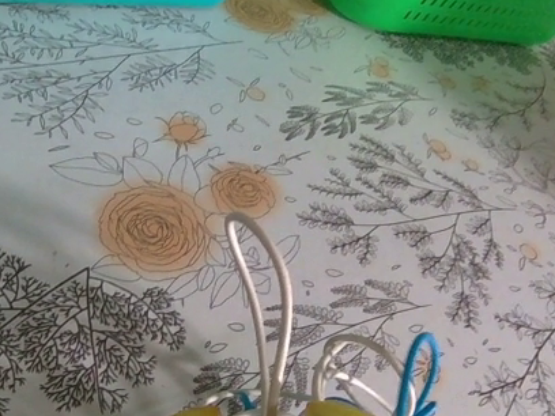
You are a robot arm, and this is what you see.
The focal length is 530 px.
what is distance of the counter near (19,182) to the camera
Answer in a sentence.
The counter near (19,182) has a depth from the camera of 18.1 cm.
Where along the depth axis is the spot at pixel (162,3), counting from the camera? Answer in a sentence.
The camera is separated from the spot at pixel (162,3) by 26.8 cm.
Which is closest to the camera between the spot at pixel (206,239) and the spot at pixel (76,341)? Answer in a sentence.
Between the spot at pixel (206,239) and the spot at pixel (76,341), the one that comes first in depth is the spot at pixel (76,341).
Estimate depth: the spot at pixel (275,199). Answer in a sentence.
Along the camera's viewing axis, the spot at pixel (275,199) is 21.7 cm out.
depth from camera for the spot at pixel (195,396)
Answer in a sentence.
In this image, the depth of the spot at pixel (195,396) is roughly 15.4 cm.
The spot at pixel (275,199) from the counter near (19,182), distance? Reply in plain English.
Straight-line distance, the spot at pixel (275,199) to the counter near (19,182): 9.6 cm.
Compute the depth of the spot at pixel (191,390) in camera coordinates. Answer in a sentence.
From the lens, the spot at pixel (191,390) is about 15.5 cm away.
